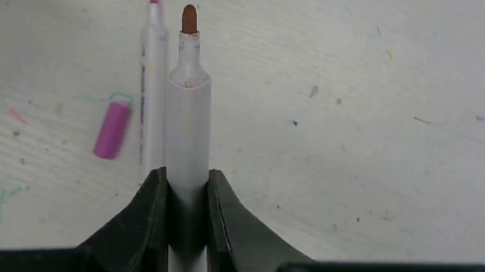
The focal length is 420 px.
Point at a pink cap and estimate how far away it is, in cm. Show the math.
Pixel: (112, 132)
Edge pixels: (103, 158), (123, 102)
Size in pixels = sqrt((123 - 103)^2 + (158 - 102)^2) = 59 px
Real size: about 3.2 cm
Distance = focal length * real size / size in pixels = 420 * 3.2 / 59 = 22.8 cm
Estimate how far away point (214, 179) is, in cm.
12.9
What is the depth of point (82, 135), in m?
0.239
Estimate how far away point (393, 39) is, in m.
0.233
